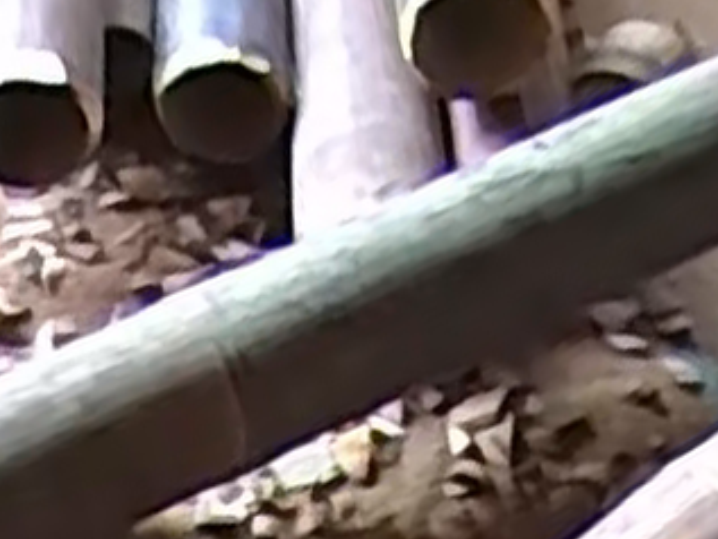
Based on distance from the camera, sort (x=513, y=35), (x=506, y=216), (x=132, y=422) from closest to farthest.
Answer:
1. (x=132, y=422)
2. (x=506, y=216)
3. (x=513, y=35)

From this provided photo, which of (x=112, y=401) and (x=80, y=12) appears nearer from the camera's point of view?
(x=112, y=401)

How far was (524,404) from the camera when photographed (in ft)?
2.517

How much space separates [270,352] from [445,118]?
0.209 m

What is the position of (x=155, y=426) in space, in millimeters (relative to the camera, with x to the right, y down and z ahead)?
(-71, 55, 632)

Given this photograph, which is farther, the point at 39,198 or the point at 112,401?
the point at 39,198

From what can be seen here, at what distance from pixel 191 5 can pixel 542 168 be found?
22.2 cm

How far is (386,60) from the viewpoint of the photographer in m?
0.812

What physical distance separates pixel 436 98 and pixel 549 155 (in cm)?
11.2

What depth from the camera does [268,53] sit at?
817mm

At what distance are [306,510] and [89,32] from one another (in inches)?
9.29

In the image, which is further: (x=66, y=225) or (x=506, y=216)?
(x=66, y=225)

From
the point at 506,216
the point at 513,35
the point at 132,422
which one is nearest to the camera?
the point at 132,422

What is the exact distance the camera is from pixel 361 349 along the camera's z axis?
0.659 m

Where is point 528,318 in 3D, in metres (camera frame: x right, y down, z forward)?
(0.067, 0.019, 0.724)

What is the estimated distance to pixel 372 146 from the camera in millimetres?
768

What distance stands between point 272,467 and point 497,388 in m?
0.111

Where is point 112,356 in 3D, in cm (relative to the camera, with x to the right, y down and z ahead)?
(-8.9, 3.1, 64.8)

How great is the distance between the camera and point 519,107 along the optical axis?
2.648 feet

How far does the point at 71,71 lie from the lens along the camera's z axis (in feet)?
2.427

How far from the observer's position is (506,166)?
27.74 inches

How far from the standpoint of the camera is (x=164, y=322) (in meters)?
0.657

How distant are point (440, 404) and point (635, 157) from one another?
0.133 meters
